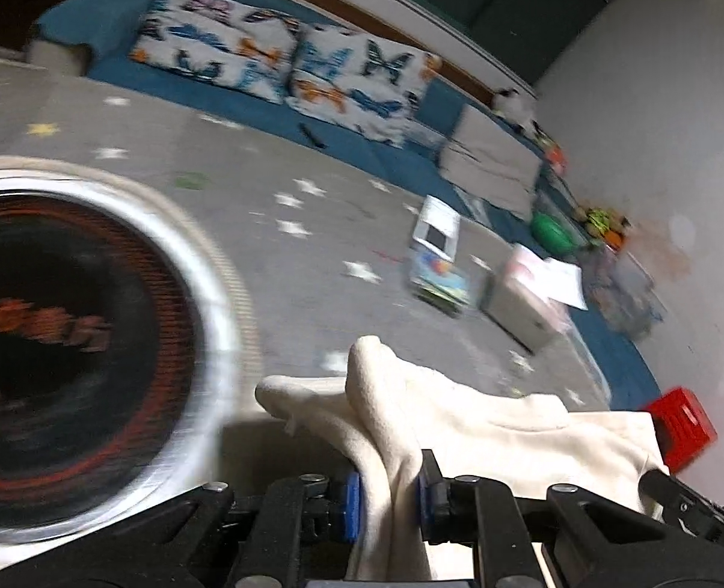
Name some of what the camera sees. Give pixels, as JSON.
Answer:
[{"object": "cream garment", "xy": [483, 427]}]

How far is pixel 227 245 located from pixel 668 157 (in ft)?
8.259

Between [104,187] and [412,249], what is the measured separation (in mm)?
312

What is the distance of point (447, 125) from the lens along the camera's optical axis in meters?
2.120

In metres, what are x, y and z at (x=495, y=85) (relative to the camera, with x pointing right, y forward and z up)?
(0.835, 2.610, 1.388)

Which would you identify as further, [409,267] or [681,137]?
[681,137]

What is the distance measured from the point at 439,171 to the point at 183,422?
202.1 centimetres

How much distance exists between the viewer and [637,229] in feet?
6.808

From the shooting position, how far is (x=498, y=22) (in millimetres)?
2532

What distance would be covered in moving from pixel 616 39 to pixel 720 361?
7.299 ft

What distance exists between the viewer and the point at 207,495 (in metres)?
0.086

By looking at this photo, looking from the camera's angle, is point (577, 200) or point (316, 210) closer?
point (316, 210)

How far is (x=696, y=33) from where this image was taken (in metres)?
1.829

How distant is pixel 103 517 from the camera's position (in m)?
0.149

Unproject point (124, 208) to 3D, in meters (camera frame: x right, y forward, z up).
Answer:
(-0.174, 0.294, 0.067)

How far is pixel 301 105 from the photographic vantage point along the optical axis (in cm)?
165.9

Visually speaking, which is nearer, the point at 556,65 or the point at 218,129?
the point at 218,129

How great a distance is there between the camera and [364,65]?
1.737 metres
